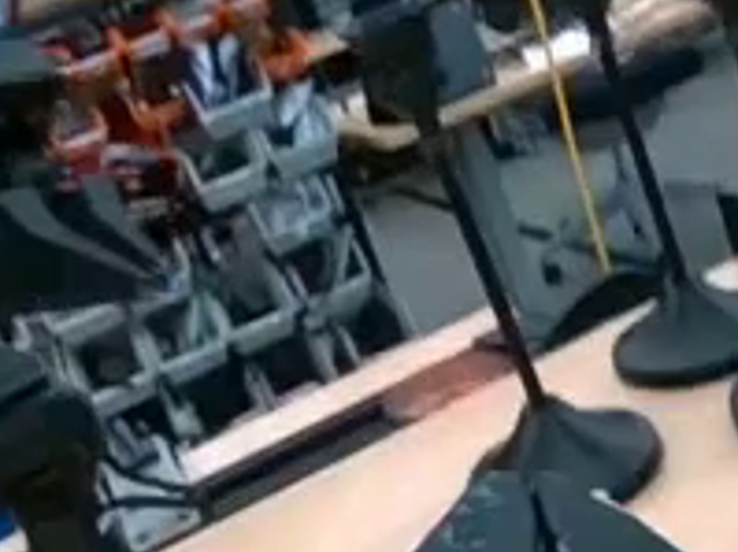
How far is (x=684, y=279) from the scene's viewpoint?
465 mm

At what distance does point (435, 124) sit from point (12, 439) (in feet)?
1.522

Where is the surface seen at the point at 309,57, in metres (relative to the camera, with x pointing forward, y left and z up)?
(2.582, 0.125, 0.466)

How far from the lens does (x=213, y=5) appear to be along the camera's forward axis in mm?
2389

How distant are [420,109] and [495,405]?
0.541 feet

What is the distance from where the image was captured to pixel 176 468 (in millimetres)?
900

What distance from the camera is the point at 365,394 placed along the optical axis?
911 mm

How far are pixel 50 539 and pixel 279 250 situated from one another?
67.23 inches

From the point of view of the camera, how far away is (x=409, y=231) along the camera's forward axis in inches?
140.61

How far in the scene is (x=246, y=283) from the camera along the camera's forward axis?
8.300 ft

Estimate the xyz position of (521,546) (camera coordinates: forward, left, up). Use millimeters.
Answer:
(87, -11, -20)

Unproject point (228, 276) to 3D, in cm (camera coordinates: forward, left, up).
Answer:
(251.3, 29.2, -0.2)

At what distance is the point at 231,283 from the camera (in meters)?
2.522

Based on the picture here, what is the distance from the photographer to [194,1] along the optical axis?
2401mm

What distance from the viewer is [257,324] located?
248.8cm

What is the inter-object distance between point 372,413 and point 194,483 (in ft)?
0.459
